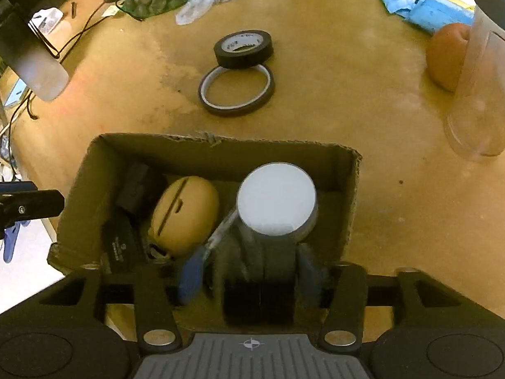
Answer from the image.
Question: If the white-topped can seen at (276, 205) and the yellow bank seen at (185, 215) swapped places, which way would the white-topped can seen at (276, 205) have to move across the image, left or right?
Answer: left

Question: Nudge the white-topped can seen at (276, 205) a little leftward in the picture: are the yellow bank seen at (185, 215) and the white-topped can seen at (276, 205) then further apart or closer together?
Answer: closer together

